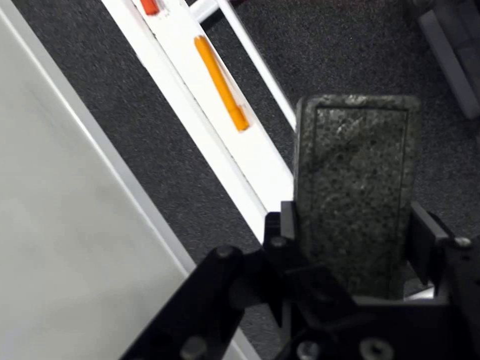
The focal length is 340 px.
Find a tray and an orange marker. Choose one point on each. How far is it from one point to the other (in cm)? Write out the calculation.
Tray: at (261, 159), depth ≈ 50.3 cm
Orange marker: at (221, 82), depth ≈ 47.0 cm
Offset in the image plane ≈ 11.7 cm
Depth offset = 50.3 - 47.0 = 3.3 cm
Total distance = √(offset in the image plane² + depth offset²) = √(11.7² + 3.3²) = 12.2 cm
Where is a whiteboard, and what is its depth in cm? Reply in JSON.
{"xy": [65, 200], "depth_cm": 25.0}
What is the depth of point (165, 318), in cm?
9.0
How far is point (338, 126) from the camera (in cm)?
14.3
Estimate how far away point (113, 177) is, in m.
0.291
